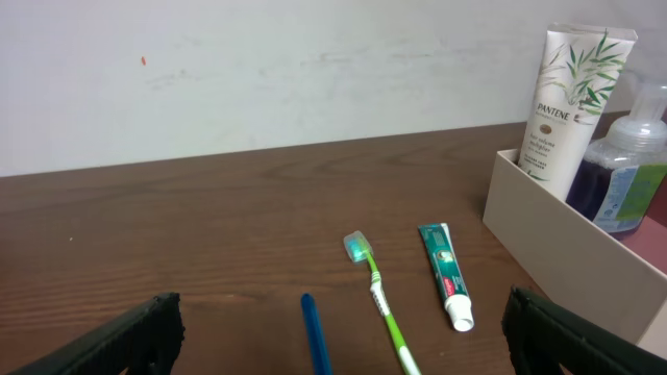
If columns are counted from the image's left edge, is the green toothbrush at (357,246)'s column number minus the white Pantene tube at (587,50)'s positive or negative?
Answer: negative
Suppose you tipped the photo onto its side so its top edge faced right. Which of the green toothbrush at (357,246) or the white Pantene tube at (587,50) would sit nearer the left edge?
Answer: the green toothbrush
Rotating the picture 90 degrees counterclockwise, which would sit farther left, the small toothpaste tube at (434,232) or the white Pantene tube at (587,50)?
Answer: the white Pantene tube
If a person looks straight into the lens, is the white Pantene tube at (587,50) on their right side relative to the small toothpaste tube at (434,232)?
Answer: no
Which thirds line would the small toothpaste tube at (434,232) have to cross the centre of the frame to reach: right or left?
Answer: left
